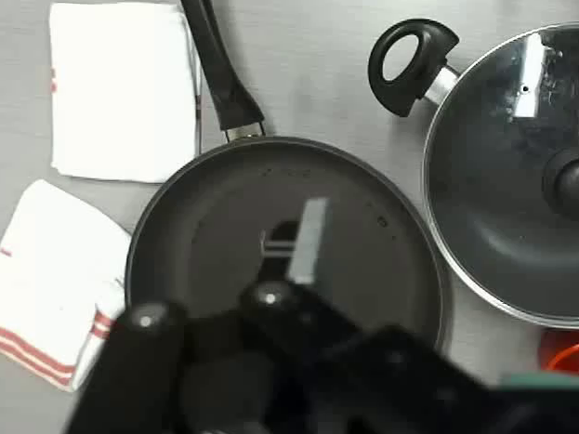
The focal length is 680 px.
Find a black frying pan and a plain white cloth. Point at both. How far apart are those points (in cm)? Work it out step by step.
Black frying pan: at (241, 190), depth ≈ 69.2 cm
Plain white cloth: at (125, 85), depth ≈ 69.7 cm
Offset across the image ≈ 16.0 cm
Depth offset = 69.7 - 69.2 = 0.5 cm
Straight-line distance = sqrt(offset across the image^2 + depth offset^2) = sqrt(16.0^2 + 0.5^2) = 16.0 cm
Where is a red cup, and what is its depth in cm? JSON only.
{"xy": [575, 352], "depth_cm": 63.1}
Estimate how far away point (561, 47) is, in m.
0.550
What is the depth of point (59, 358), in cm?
73.3
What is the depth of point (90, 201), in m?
0.718
